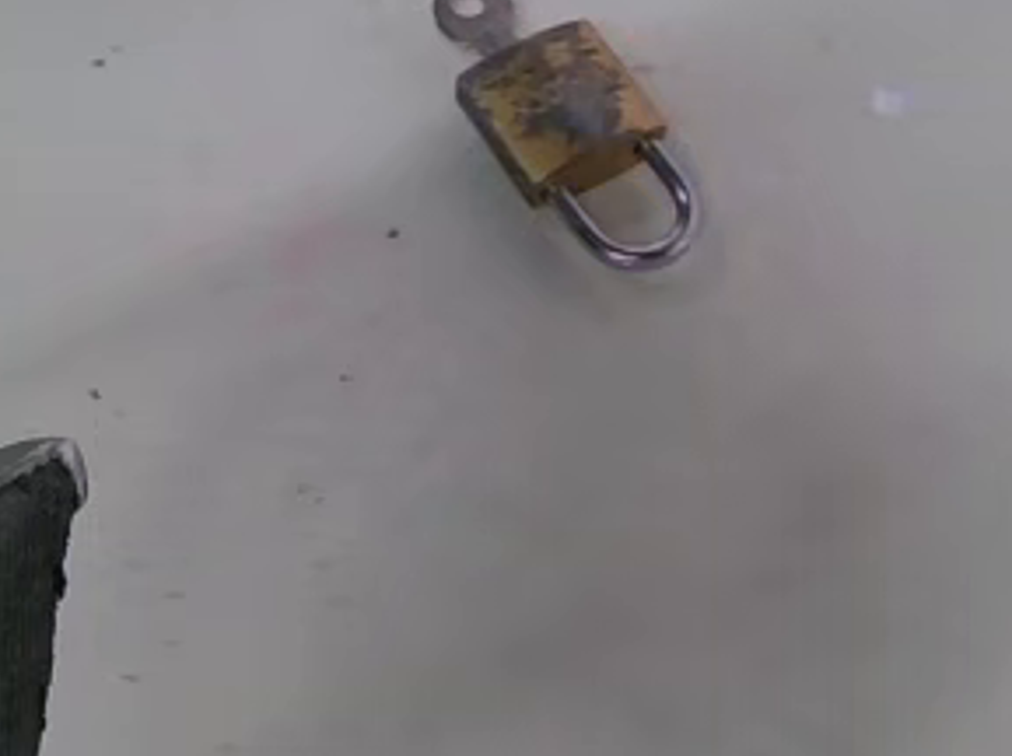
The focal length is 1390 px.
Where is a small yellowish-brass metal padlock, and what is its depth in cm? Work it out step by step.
Pixel: (555, 106)
Edge pixels: (505, 166), (630, 70)
Size in pixels = √((630 - 505)² + (166 - 70)²) = 158 px
True size ≈ 2.3 cm
Depth = focal length · true size / size in pixels = 1390 · 2.3 / 158 = 20.2 cm
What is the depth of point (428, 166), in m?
0.201
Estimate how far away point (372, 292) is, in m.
0.192
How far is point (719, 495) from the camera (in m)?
0.174
